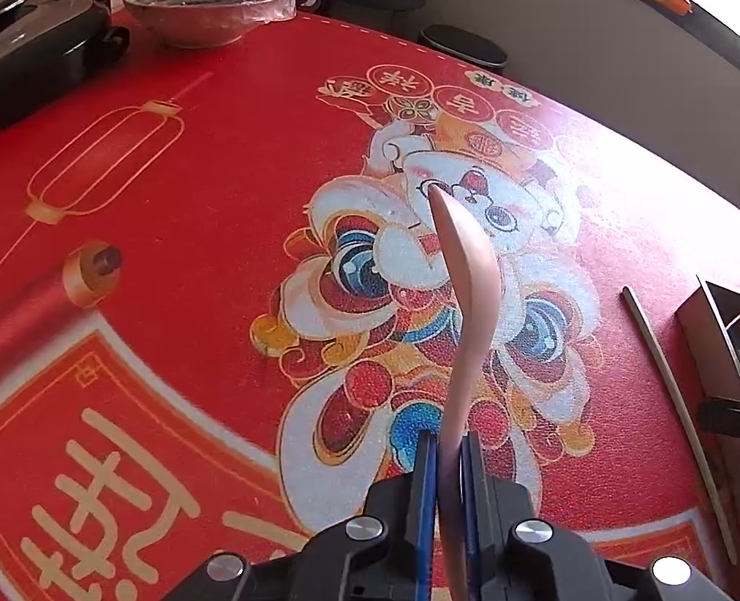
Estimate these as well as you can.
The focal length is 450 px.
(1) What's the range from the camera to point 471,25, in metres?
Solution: 1.067 m
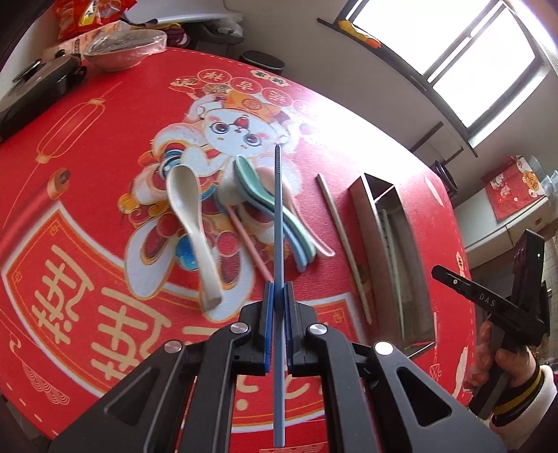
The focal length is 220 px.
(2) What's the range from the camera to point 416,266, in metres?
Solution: 0.278 m
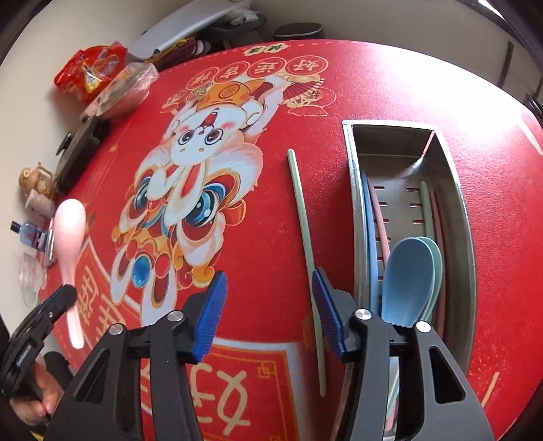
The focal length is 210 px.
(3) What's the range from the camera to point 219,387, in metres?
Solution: 0.142 m
